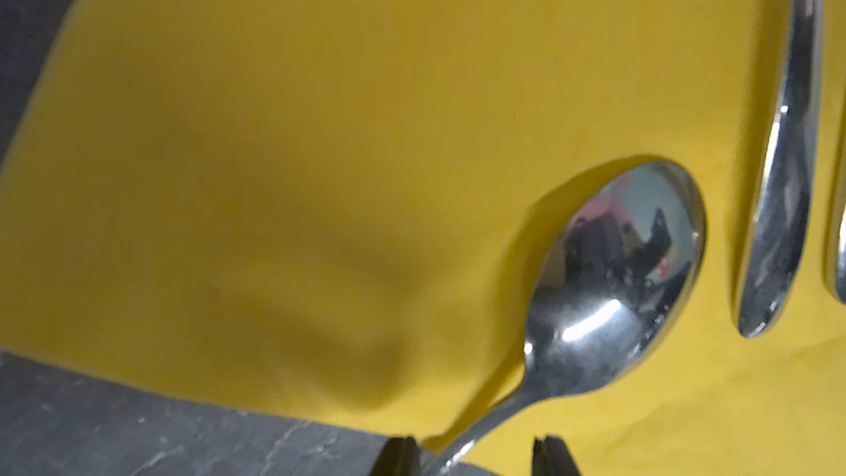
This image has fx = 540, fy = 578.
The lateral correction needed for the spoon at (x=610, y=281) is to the right.
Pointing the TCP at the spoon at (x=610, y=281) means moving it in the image up.
